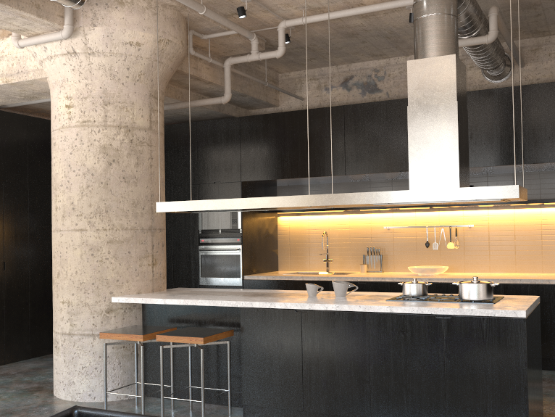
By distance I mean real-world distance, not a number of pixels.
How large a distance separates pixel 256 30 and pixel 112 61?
194 centimetres

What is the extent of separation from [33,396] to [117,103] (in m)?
2.86

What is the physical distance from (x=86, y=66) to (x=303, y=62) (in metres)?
3.58

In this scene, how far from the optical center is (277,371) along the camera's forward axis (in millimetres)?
4986

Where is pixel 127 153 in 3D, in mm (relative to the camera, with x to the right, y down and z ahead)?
(-1392, -510, 6008)

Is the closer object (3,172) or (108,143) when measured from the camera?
(108,143)

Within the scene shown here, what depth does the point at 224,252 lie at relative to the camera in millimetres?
8460

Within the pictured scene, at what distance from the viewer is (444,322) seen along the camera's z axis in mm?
4400

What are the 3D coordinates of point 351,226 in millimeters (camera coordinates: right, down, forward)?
(1014, 248, 8735)

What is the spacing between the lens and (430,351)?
444 cm

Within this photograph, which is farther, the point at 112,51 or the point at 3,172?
the point at 3,172

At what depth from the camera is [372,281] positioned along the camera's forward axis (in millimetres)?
7550

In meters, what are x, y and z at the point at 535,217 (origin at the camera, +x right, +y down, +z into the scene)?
(3.11, 0.10, 7.65)

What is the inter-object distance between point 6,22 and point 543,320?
5880 mm

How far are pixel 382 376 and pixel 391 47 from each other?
4792 mm

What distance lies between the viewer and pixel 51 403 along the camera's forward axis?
5.82m

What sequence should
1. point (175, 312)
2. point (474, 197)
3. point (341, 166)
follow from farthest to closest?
point (341, 166) → point (175, 312) → point (474, 197)

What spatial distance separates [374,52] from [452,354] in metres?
4.94

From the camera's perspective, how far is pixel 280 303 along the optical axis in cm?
499

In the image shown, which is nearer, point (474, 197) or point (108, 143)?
point (474, 197)

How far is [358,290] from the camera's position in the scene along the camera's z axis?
760 centimetres

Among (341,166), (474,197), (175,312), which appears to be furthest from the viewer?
(341,166)

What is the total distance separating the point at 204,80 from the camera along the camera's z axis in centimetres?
766
